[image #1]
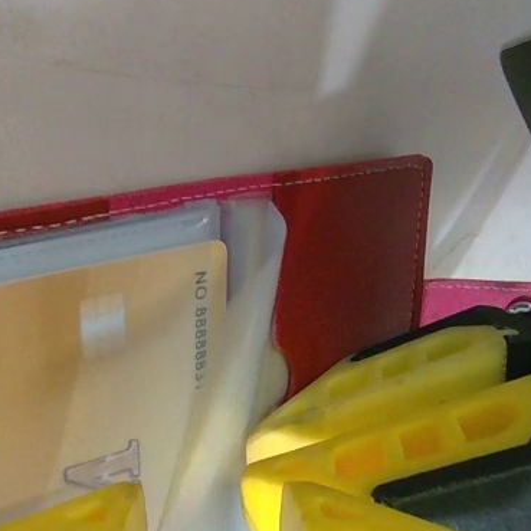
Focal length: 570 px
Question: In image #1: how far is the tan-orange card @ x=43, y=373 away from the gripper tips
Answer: approximately 36mm

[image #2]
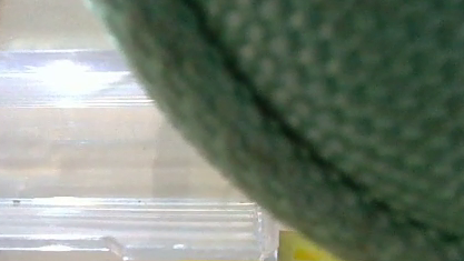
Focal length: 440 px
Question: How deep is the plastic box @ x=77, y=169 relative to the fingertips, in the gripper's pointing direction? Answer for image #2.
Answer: approximately 35mm

